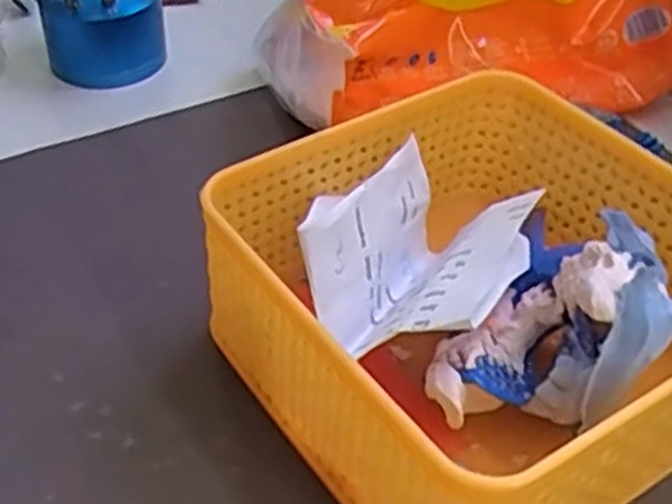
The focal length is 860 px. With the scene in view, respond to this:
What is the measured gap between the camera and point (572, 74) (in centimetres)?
39.6

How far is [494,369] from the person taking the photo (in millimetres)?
249

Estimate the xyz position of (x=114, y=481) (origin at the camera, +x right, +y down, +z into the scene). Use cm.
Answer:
(-6.6, 6.8, 25.0)

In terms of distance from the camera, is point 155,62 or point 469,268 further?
point 155,62

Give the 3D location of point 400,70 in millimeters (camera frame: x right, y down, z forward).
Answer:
(26, -75, 362)

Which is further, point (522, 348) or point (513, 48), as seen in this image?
point (513, 48)

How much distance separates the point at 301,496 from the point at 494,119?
15.1 centimetres

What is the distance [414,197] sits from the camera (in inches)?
11.64

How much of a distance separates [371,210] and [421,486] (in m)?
0.096

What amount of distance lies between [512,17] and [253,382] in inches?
8.12

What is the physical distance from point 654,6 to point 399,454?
25.9 centimetres

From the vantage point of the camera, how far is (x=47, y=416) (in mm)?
267

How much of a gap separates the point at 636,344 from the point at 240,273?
105 mm

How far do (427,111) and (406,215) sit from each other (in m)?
0.038

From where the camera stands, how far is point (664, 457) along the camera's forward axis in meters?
0.249

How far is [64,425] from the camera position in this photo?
0.865ft

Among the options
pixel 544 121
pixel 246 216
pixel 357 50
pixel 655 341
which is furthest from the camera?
pixel 357 50

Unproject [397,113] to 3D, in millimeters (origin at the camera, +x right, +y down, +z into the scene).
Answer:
(20, -46, 292)

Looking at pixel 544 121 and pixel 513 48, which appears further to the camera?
pixel 513 48

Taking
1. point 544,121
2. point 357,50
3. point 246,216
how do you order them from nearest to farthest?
point 246,216, point 544,121, point 357,50

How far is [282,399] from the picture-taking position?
25.6 cm

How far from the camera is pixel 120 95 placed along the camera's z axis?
0.417 meters

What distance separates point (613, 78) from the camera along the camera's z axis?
1.306ft
